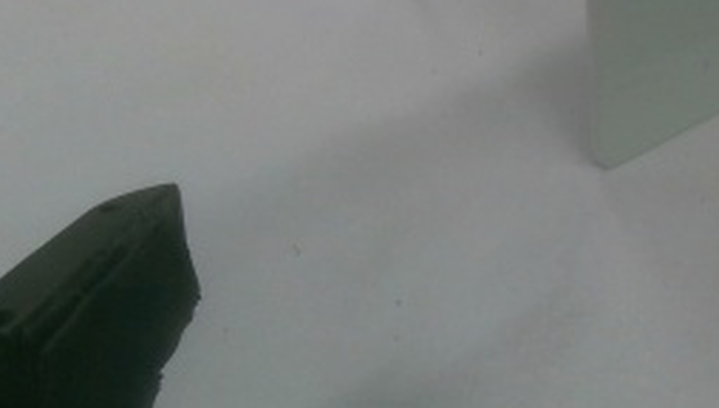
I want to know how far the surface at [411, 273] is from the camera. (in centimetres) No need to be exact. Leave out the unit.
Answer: 16
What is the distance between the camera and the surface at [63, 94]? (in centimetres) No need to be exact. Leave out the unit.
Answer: 22
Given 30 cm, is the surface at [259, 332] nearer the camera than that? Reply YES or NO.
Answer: YES
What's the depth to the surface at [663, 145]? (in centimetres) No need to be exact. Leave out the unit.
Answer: 19
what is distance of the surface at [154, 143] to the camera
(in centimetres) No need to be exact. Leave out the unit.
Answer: 20
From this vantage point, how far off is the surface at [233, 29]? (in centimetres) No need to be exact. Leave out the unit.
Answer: 24
